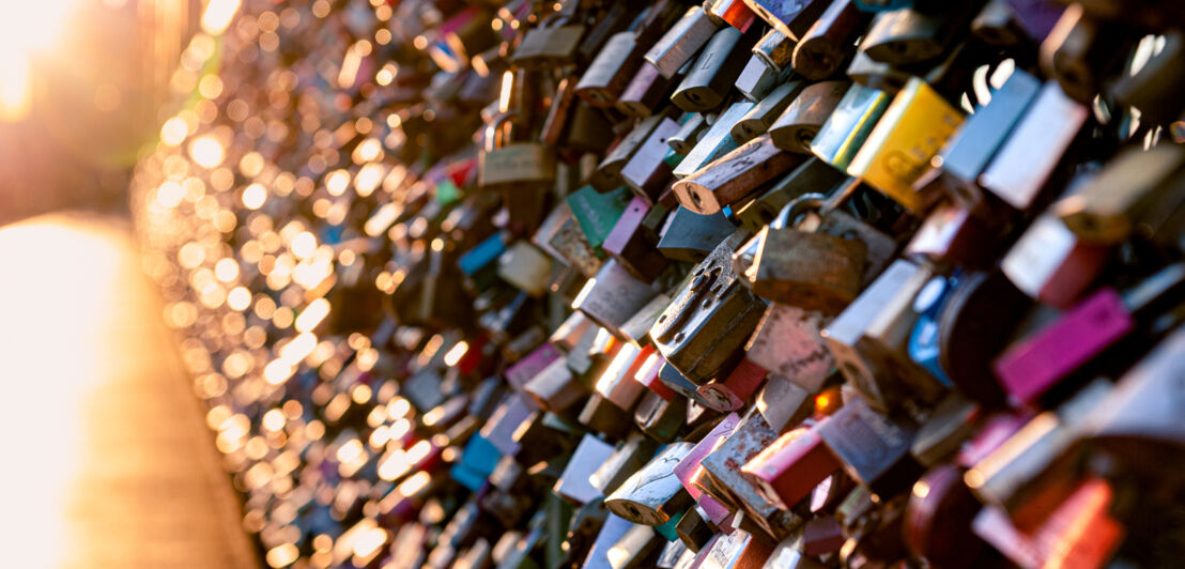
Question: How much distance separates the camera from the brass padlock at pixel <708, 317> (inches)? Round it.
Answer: 20

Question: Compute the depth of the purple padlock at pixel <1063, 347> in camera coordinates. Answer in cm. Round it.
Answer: 36

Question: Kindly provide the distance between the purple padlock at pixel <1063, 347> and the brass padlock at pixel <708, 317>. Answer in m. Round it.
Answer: 0.15

